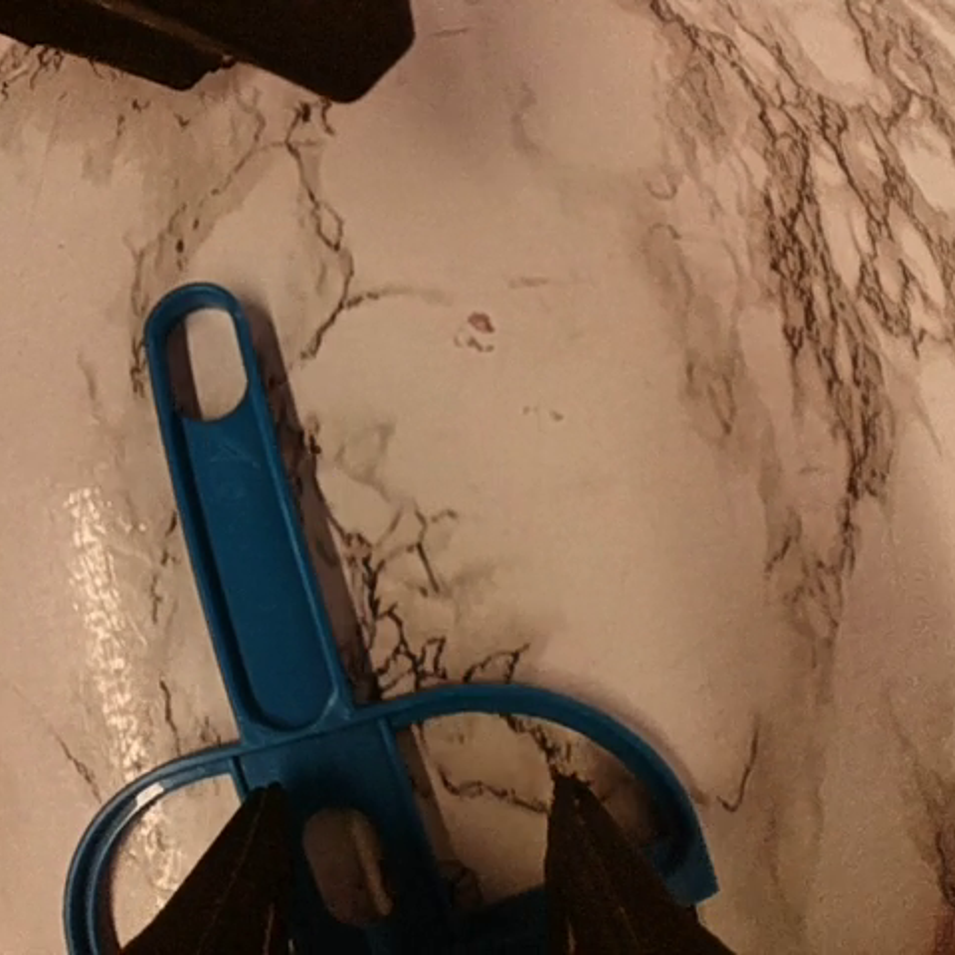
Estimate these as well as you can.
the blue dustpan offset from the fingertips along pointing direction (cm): 1.1
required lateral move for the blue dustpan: left
